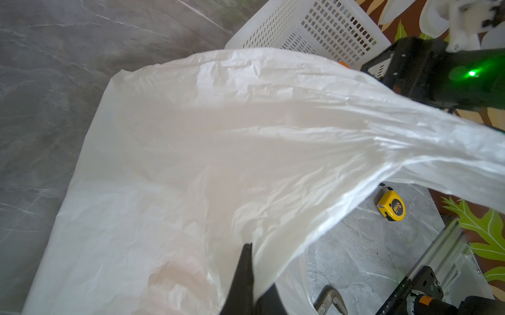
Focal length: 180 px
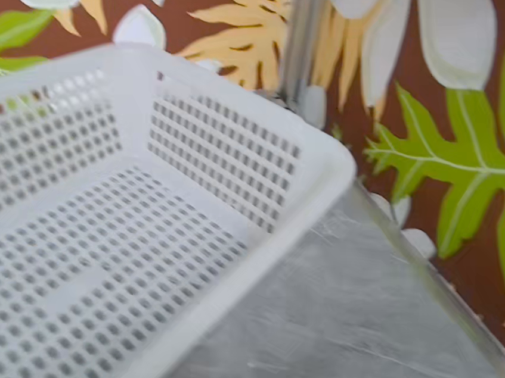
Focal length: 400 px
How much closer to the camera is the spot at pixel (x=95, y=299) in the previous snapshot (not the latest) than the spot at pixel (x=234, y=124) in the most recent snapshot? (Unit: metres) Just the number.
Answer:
0.150
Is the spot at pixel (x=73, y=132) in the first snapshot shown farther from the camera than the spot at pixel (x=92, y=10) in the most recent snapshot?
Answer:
No
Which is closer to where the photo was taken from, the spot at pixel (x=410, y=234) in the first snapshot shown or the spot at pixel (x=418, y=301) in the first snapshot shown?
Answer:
spot at pixel (x=418, y=301) in the first snapshot shown
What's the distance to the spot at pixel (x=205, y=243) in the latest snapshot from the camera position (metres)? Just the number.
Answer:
0.345
